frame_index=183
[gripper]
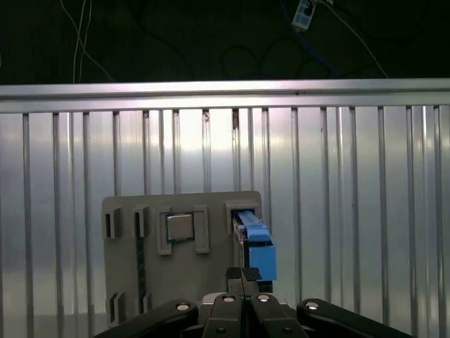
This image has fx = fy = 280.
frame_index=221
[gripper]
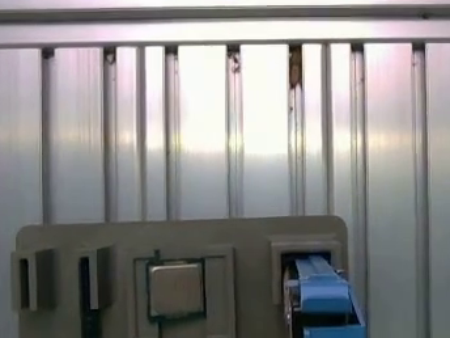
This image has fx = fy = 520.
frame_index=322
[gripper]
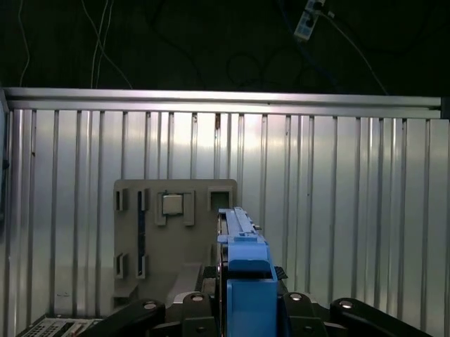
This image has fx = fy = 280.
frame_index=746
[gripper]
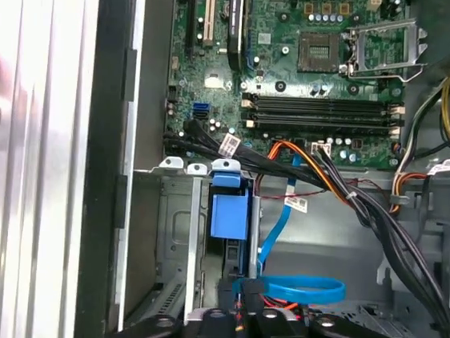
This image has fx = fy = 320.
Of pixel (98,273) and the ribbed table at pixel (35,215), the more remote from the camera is the ribbed table at pixel (35,215).
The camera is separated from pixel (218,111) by 339 millimeters.
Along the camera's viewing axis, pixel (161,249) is 350 millimeters out.
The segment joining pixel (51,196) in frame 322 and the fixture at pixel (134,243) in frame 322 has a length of 167 millimeters.
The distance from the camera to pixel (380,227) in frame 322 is 476 millimeters.
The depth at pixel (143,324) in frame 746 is 106 millimeters.
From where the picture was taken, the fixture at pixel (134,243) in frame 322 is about 468 millimeters away.
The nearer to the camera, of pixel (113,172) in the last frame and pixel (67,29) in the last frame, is pixel (113,172) in the last frame.
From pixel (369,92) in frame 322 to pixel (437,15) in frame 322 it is 497 millimeters.
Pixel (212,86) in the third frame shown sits 1332 millimeters from the camera.
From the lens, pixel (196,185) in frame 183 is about 374 millimeters away.
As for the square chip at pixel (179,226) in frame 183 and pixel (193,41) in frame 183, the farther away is pixel (193,41) in frame 183.
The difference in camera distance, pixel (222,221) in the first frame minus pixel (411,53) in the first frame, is -902 millimeters.
